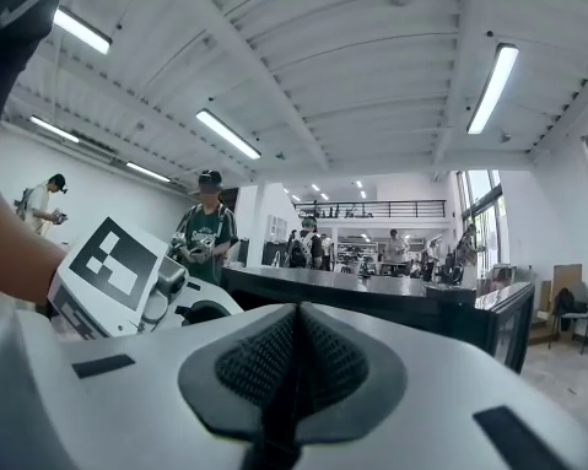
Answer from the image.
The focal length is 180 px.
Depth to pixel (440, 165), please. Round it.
approx. 257 centimeters

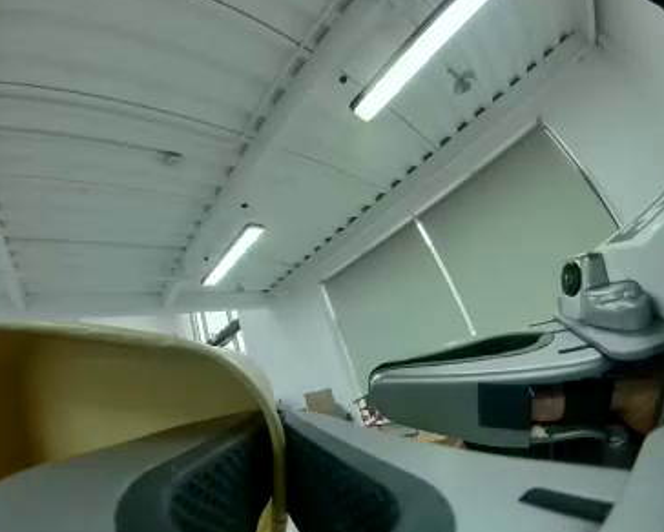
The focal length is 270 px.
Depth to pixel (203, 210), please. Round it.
approx. 251 centimeters

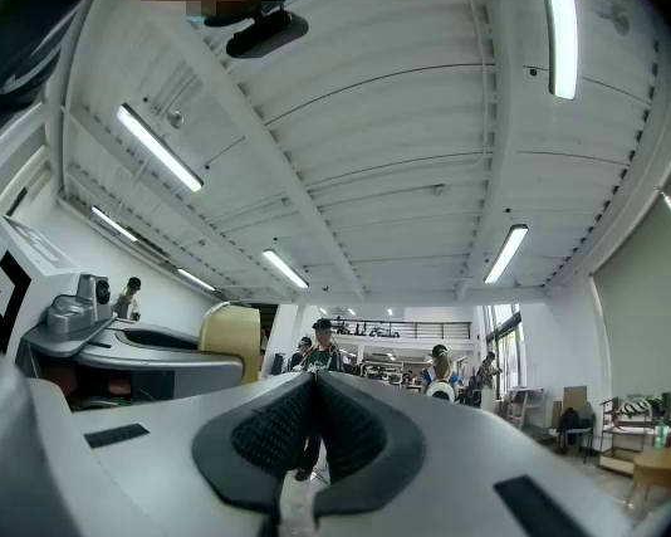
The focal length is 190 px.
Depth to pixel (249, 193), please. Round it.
approx. 221 centimeters

